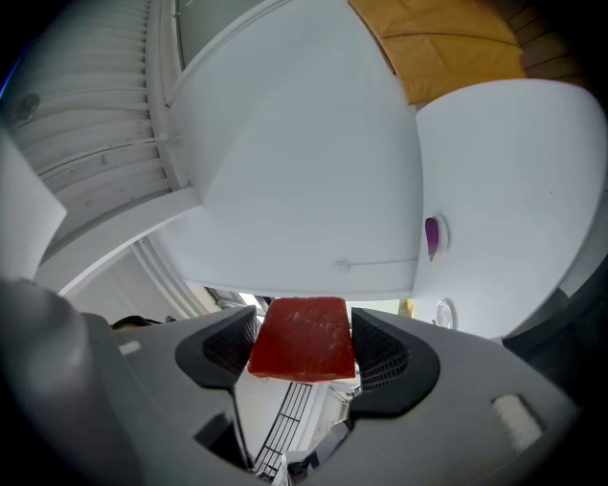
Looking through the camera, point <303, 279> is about 124.8 centimeters away.
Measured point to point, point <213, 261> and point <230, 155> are 131.4 centimeters apart.
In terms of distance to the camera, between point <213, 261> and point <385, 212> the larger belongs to point <213, 261>.
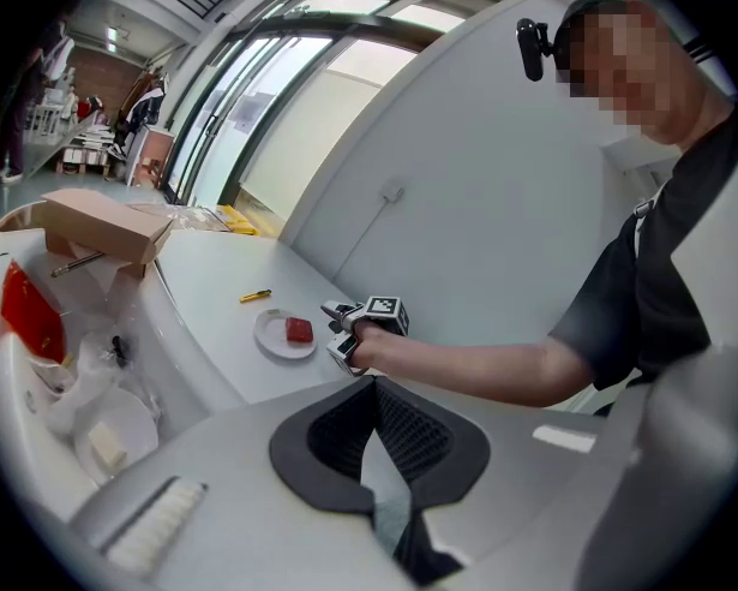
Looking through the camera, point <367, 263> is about 84.6 centimeters away.
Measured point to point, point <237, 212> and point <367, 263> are 129.0 centimeters apart.
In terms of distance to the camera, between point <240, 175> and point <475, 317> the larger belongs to point <240, 175>.
